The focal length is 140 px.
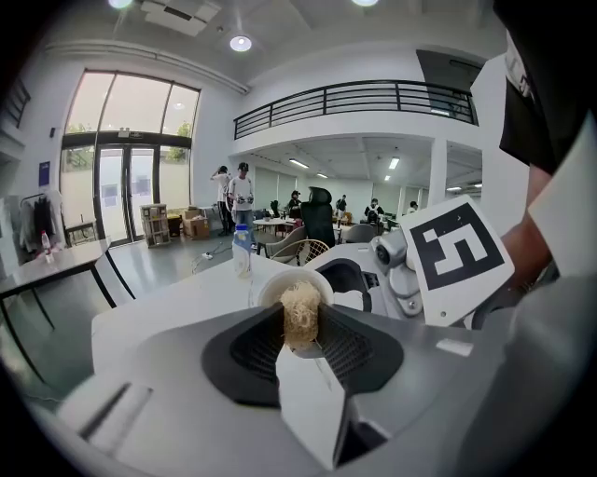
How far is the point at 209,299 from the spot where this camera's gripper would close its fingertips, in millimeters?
397

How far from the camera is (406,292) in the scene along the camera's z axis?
3.45 inches

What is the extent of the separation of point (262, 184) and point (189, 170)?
8.058 ft

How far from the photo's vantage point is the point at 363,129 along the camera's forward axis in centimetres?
216.1

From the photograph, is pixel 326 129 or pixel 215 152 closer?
pixel 326 129

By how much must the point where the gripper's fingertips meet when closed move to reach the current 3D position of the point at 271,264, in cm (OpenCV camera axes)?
(-12.2, 7.4, 51.5)

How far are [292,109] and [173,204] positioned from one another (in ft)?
12.672

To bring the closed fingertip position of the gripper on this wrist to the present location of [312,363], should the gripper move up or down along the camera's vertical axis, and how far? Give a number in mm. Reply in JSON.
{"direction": "down", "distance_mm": 206}

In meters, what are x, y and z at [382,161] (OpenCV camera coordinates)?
(2.678, -2.336, 3.699)

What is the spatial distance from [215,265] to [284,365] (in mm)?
2182

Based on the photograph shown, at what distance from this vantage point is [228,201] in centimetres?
302.5

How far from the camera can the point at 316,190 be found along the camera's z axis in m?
1.239

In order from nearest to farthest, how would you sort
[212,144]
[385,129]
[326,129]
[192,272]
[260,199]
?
[192,272] < [385,129] < [326,129] < [212,144] < [260,199]

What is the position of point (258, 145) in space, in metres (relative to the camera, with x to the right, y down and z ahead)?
(-1.009, -2.390, 3.273)

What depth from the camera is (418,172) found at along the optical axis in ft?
12.508

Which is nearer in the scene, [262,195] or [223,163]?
[223,163]

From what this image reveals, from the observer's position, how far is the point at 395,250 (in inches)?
3.73

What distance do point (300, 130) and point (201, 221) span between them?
312.7 centimetres

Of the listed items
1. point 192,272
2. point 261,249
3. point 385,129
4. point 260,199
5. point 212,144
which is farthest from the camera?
point 260,199

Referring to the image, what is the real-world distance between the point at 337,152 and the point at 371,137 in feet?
4.291

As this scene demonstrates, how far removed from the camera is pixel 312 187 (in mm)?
1216

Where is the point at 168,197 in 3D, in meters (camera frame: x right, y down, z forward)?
(-3.310, -0.984, 2.803)

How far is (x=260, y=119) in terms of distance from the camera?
3.131 metres

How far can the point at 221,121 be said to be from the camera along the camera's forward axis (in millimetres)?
3145

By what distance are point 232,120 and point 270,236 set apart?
12.547 feet

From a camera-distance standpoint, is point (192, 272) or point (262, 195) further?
point (262, 195)

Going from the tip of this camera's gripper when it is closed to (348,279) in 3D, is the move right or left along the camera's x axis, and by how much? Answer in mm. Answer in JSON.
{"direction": "right", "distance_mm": 51}
